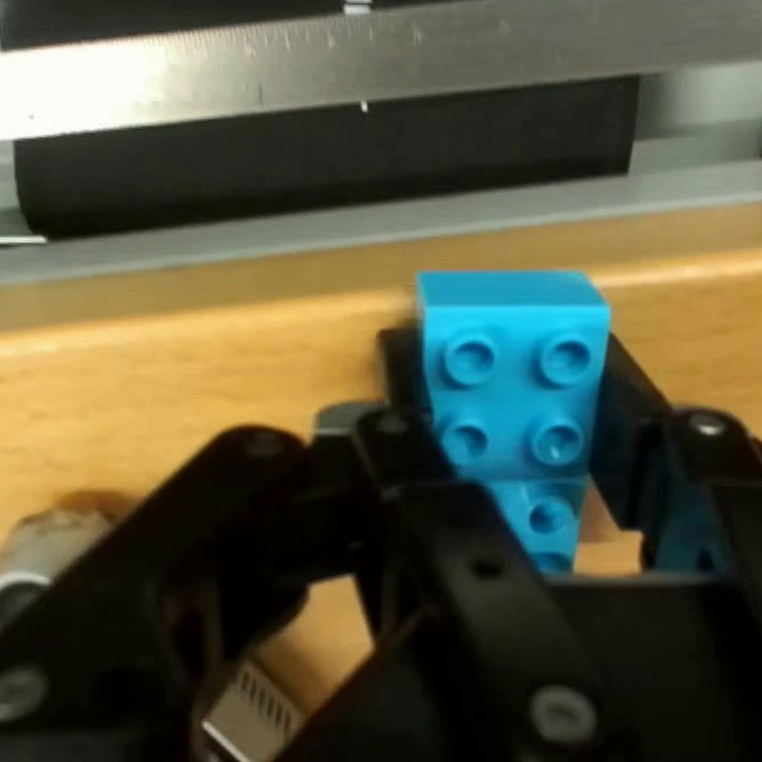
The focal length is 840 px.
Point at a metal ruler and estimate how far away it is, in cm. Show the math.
Position in the image: (651, 25)
Endpoints: (277, 22), (286, 110)
Size in pixels = √((286 - 277)² + (110 - 22)²) = 88 px
Actual size ≈ 2.7 cm
Depth = focal length · actual size / size in pixels = 840 · 2.7 / 88 = 25.8 cm
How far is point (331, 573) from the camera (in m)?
0.122
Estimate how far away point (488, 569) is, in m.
0.088
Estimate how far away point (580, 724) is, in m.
0.067
